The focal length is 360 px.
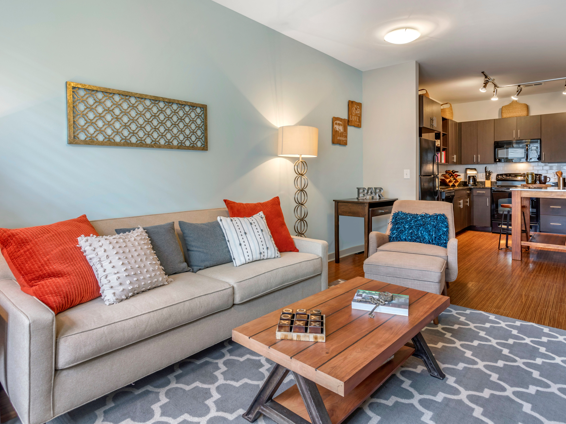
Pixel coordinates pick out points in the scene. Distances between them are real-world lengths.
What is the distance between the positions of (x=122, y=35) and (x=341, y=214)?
9.71 ft

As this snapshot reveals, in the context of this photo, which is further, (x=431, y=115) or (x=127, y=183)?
(x=431, y=115)

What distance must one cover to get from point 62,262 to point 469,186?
22.8 feet

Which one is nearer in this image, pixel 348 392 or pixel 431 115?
pixel 348 392

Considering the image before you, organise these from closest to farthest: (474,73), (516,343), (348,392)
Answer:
1. (348,392)
2. (516,343)
3. (474,73)

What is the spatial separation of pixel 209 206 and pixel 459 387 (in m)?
2.23

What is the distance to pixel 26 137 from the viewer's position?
2.12 m

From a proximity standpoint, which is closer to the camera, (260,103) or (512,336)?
(512,336)

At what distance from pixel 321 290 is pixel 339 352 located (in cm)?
154

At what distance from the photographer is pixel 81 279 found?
181 centimetres

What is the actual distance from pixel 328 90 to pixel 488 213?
4287 mm

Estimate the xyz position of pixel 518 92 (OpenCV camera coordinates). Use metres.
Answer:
(3.71, -1.88, 5.62)

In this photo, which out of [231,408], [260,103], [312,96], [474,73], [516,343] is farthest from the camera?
[474,73]

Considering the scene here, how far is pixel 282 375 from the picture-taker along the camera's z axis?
5.07 ft

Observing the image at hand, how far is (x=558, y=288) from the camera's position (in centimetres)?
335

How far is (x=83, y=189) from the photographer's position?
236cm

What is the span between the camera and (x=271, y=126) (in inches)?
146

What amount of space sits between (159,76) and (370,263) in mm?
2218

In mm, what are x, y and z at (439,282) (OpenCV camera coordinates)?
(1146, 519, 2625)

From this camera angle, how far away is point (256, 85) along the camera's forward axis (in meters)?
3.50

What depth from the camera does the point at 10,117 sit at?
2.06 m

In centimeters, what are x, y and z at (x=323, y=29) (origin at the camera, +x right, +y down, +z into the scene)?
(41, -185, 362)

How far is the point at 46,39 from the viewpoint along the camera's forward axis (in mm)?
2166
